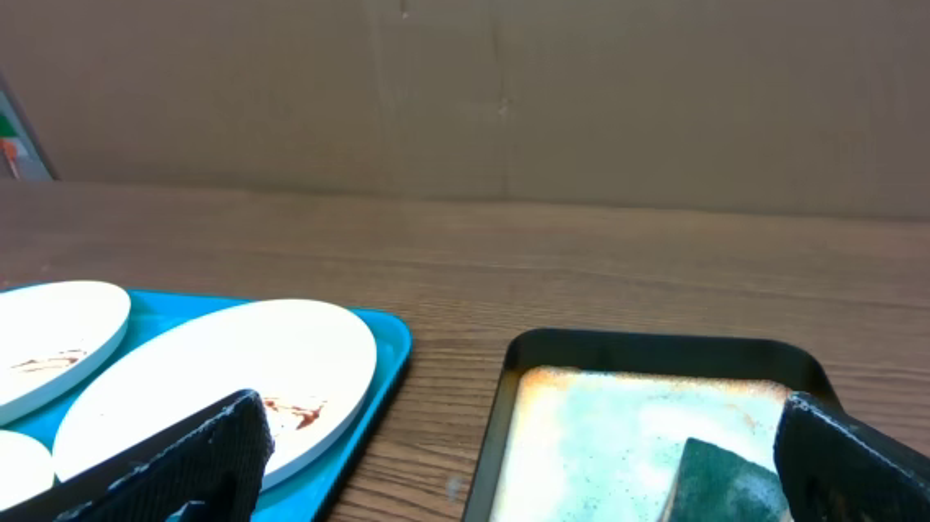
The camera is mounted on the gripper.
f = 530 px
closest to fingertips between the tray at (300,498) and the plate at (285,347):
The tray
